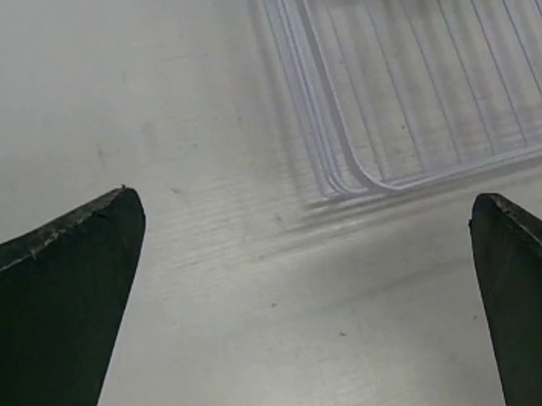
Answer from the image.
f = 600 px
The gripper's remaining advance to be level with the dish rack at pixel 420,85 is 0.228 m.
From the hand's current position, the dish rack at pixel 420,85 is to the right.
